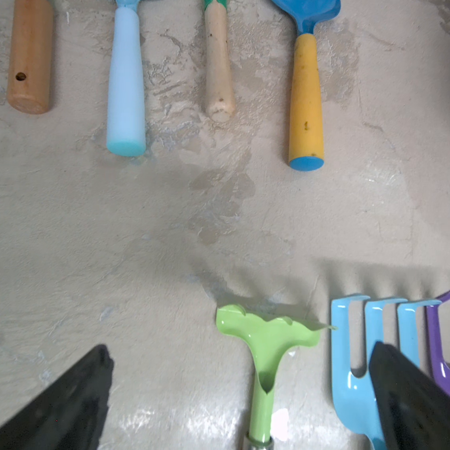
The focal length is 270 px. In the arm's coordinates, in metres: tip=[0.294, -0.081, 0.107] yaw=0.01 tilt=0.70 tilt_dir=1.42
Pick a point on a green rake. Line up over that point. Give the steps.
Green rake: pixel (268, 335)
Spot straight below the gripper: (230, 318)
Offset right in the picture ≈ 0.026 m
Offset up in the picture ≈ -0.011 m
Picture right, in the arm's axes = (cos(yaw), sin(yaw)) = (cos(0.01), sin(0.01)) = (1.000, 0.010)
Picture up, in the arm's axes = (-sin(yaw), cos(yaw)) = (-0.010, 1.000)
Move = offset right × picture right + offset up × picture up = 0.026 × (1.000, 0.010) + (-0.011) × (-0.010, 1.000) = (0.026, -0.011) m
Target = tip + move = (0.294, -0.081) + (0.026, -0.011) = (0.320, -0.092) m
Length of the move = √(0.026² + (-0.011)²) = 0.028 m
Lined up to begin with (within 0.02 m)? 0.028 ≥ 0.02, so no
